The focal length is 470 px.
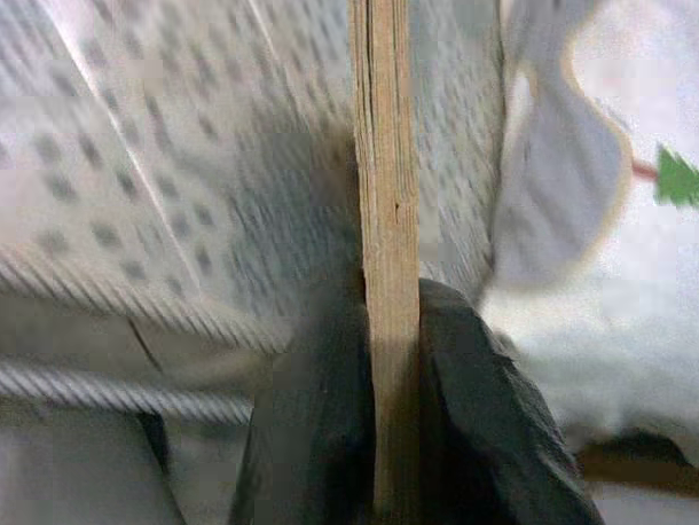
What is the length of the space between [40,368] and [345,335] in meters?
0.185

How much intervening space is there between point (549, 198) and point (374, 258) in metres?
0.327

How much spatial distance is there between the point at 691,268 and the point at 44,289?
1.231 ft

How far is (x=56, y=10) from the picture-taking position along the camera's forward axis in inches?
6.82

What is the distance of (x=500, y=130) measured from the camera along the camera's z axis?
0.421m

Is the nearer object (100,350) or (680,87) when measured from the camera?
(100,350)

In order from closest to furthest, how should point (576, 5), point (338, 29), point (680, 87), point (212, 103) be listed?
point (212, 103) < point (338, 29) < point (680, 87) < point (576, 5)

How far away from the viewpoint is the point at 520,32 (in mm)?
463

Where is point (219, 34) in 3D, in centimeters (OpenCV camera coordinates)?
(-6.2, -10.8, 22.0)

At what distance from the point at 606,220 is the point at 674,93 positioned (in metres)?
0.115

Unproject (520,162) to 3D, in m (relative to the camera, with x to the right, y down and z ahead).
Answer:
(0.148, -0.087, 0.399)

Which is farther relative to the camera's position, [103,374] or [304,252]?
[304,252]

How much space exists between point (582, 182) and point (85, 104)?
1.069 ft

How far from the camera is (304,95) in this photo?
253mm

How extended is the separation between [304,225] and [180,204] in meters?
0.066

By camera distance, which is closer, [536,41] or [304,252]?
[304,252]

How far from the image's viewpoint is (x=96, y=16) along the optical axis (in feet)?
0.599

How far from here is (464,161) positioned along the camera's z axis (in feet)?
1.205

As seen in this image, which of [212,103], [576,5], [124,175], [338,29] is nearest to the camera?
[124,175]

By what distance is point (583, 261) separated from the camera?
0.328m

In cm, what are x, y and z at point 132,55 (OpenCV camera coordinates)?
(-8.9, -8.5, 19.0)

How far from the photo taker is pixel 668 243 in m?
0.319

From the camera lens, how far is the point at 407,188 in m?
0.079
